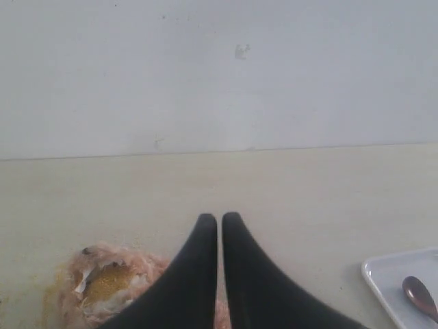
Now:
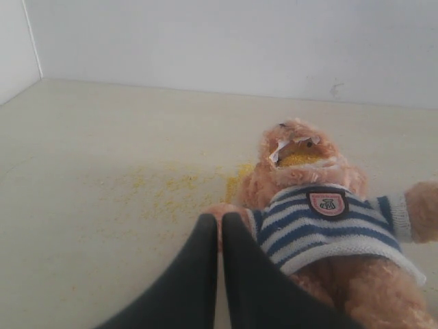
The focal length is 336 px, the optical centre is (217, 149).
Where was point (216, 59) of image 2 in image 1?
[24, 127]
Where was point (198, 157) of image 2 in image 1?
[10, 267]
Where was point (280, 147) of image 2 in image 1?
[85, 276]
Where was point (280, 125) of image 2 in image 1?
[84, 254]
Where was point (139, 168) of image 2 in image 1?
out of view
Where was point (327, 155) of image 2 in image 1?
[132, 272]
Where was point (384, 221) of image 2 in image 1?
out of view
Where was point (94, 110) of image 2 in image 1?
out of view
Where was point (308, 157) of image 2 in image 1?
[114, 279]
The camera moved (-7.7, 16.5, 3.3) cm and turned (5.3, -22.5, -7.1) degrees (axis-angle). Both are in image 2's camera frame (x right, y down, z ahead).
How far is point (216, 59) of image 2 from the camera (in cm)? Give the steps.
In image 1: (24, 127)
Lens distortion: small
With the camera's turn undone = (24, 127) rotated by (-5.3, 22.5, 7.1) degrees = (175, 146)
Shift in y = 146 - 59 = 87 px
Pixels from centre = 146 - 149 = -3 px
Depth = (focal length * move down - pixels from centre * move ahead) / shift = (336 * 16.5 - (-3) * 3.3) / 87 = (5544 - (-9.9)) / 87 = 5553.9 / 87 = 63.8 cm
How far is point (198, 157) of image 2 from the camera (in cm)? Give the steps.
In image 1: (10, 267)
Lens distortion: small
With the camera's turn undone = (10, 267) rotated by (-5.3, 22.5, 7.1) degrees = (147, 267)
Shift in y = 267 - 157 = 110 px
Pixels from centre = 267 - 149 = 118 px
Depth = (focal length * move down - pixels from centre * move ahead) / shift = (336 * 16.5 - 118 * 3.3) / 110 = (5544 - 389.4) / 110 = 5154.6 / 110 = 46.9 cm
